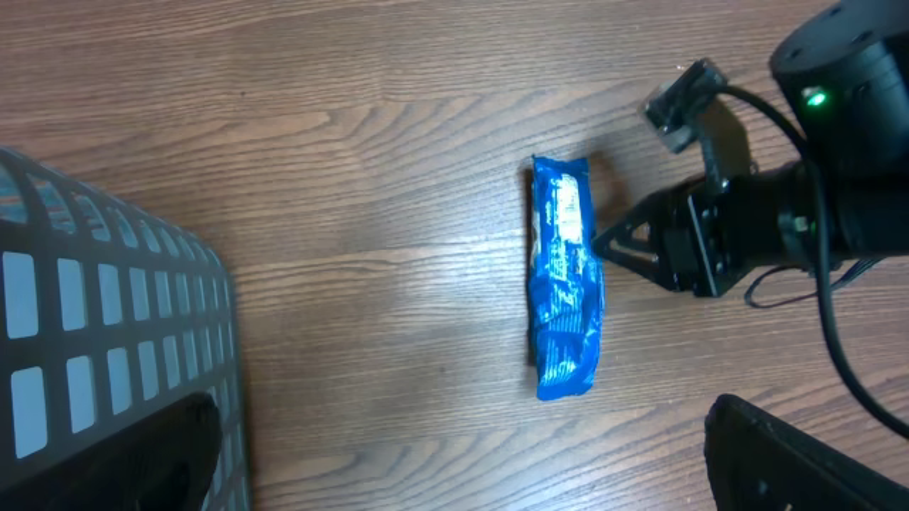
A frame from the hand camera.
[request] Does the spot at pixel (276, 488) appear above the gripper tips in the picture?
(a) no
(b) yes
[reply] a
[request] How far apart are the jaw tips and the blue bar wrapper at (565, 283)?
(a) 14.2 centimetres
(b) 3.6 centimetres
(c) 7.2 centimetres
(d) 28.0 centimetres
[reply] d
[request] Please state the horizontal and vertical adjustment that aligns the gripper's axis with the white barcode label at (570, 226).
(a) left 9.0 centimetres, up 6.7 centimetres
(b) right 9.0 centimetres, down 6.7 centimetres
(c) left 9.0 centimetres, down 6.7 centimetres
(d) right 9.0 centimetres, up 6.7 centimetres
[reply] b
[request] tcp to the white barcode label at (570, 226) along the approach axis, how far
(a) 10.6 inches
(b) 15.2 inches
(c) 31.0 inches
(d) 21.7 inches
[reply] a
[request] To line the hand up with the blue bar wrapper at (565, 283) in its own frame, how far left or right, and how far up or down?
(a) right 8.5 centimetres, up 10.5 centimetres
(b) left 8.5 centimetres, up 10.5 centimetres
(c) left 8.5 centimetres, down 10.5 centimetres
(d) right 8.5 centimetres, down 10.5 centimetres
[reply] d
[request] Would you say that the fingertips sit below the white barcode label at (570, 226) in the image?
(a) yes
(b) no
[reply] a
